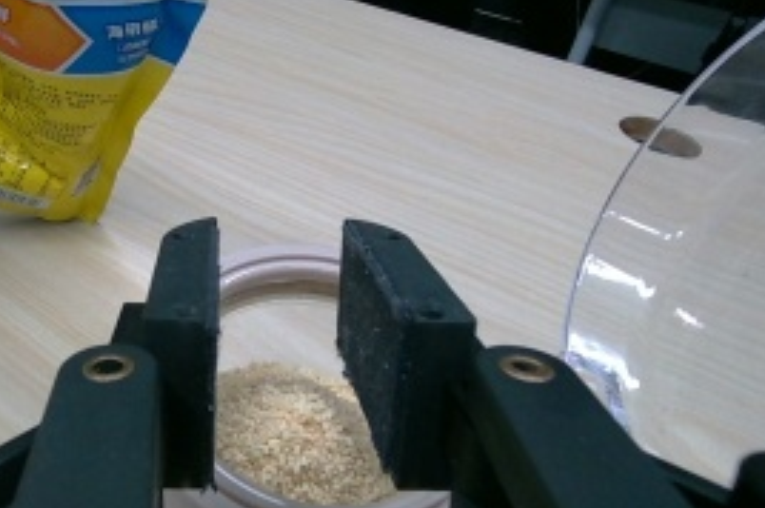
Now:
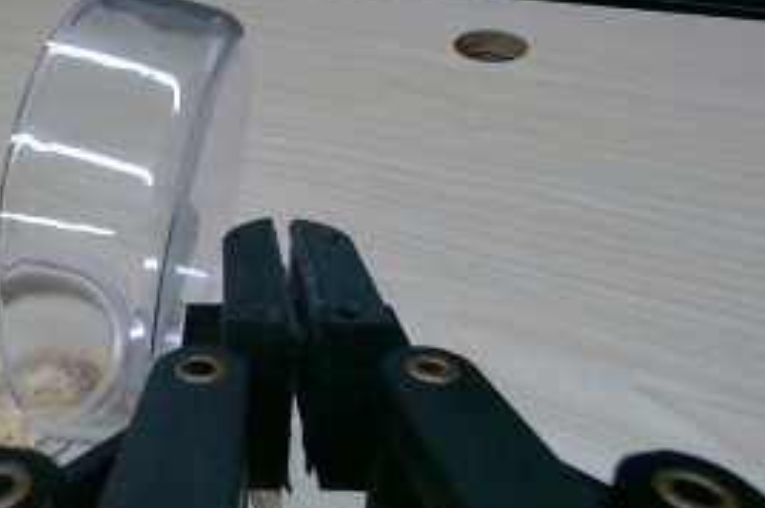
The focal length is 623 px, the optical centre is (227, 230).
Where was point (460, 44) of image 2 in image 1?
[624, 126]
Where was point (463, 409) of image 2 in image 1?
on the gripper
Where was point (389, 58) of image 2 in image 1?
[553, 125]
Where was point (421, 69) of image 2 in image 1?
[588, 143]
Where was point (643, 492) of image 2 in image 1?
on the gripper
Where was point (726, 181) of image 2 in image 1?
out of view
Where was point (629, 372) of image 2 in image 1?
out of view
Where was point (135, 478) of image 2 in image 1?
on the gripper
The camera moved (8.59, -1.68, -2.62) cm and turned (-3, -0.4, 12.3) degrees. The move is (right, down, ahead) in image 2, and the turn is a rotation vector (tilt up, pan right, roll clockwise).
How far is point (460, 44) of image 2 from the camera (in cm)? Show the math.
Match in image 1: (624, 126)
Lens distortion: small
Without the rotation = (624, 126) rotated by (3, 0.4, -12.3) degrees = (600, 7)
Shift in x = 600 - 460 = 140 px
Pixels from centre = 600 - 227 = 373 px
Depth = (focal length · move right - pixels from centre · move ahead) / shift = (623 · 8.59 - 373 · (-2.62)) / 140 = (5351.57 - (-977.26)) / 140 = 6328.83 / 140 = 45.2 cm
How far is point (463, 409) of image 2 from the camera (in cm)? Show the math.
Match in image 1: it moves with the camera, so can't triangulate
Depth ≈ 6.3 cm
